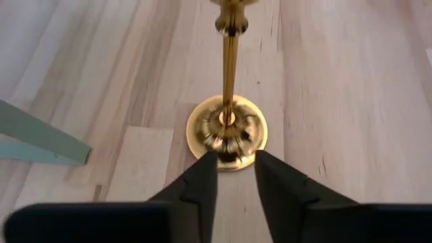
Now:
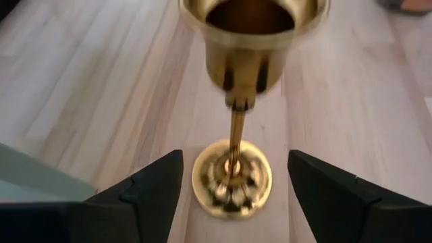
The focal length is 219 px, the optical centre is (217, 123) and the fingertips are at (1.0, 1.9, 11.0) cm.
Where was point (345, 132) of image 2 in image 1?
[343, 88]
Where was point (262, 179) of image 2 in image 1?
[257, 136]
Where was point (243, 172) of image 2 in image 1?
[237, 125]
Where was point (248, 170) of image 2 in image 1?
[243, 124]
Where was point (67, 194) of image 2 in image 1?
[65, 151]
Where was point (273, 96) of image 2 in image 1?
[269, 52]
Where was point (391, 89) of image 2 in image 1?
[393, 42]
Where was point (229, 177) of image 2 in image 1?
[224, 128]
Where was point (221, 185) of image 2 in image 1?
[217, 139]
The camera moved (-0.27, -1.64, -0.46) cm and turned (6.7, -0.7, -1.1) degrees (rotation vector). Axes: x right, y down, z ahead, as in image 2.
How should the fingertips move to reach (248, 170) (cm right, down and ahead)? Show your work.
Match in image 1: (243, 124)
Lens distortion: small
Corrected for the turn = (243, 124) rotated by (-6.7, 0.7, 1.1) degrees = (246, 150)
Parallax in y = 150 - 170 = -20 px
Pixels from centre = 150 - 123 = 27 px
Depth = (focal length * move down - pixels from centre * move ahead) / parallax = (219 * (-1.64) - 27 * (-0.46)) / (-20) = (-359.16 - (-12.42)) / (-20) = -346.74 / (-20) = 17.3 cm
Right of the camera = (x - centre x) * depth / focal length = (248 - 217) * 17.3 / 219 = 2.4 cm
Down from the camera = (y - centre y) * depth / focal length = (170 - 123) * 17.3 / 219 = 3.7 cm
Offset = (right, down, depth) - fingertips = (2.4, 3.7, 17.3) - (1.0, 1.9, 11.0) = (1.4, 1.8, 6.3) cm
Between the fingers? no
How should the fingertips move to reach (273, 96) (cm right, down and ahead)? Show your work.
Match in image 1: (269, 52)
Lens distortion: small
Corrected for the turn = (269, 52) rotated by (-6.7, 0.7, 1.1) degrees = (271, 80)
Parallax in y = 80 - 96 = -16 px
Pixels from centre = 80 - 123 = -43 px
Depth = (focal length * move down - pixels from centre * move ahead) / parallax = (219 * (-1.64) - (-43) * (-0.46)) / (-16) = (-359.16 - 19.78) / (-16) = -378.94 / (-16) = 23.7 cm
Right of the camera = (x - centre x) * depth / focal length = (273 - 217) * 23.7 / 219 = 6.1 cm
Down from the camera = (y - centre y) * depth / focal length = (96 - 123) * 23.7 / 219 = -2.9 cm
Offset = (right, down, depth) - fingertips = (6.1, -2.9, 23.7) - (1.0, 1.9, 11.0) = (5.1, -4.8, 12.7) cm
Between the fingers? no
